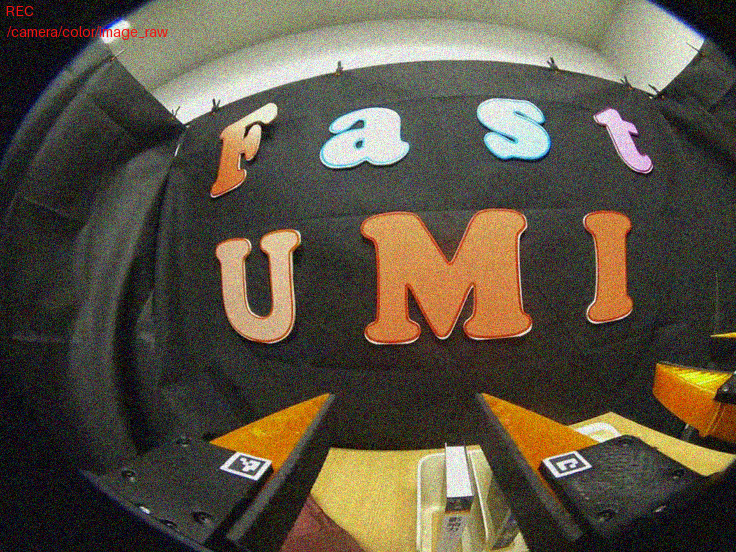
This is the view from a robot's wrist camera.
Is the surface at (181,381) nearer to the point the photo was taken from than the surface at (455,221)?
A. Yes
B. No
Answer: B.
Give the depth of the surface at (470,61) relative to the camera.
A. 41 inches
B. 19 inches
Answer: B.
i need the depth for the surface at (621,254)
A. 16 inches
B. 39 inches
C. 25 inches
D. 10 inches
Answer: A.
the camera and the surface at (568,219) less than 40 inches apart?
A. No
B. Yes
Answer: B.
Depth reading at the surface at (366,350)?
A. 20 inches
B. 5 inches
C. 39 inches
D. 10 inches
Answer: A.
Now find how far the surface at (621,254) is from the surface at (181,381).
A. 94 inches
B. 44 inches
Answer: B.
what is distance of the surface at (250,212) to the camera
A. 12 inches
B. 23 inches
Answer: B.
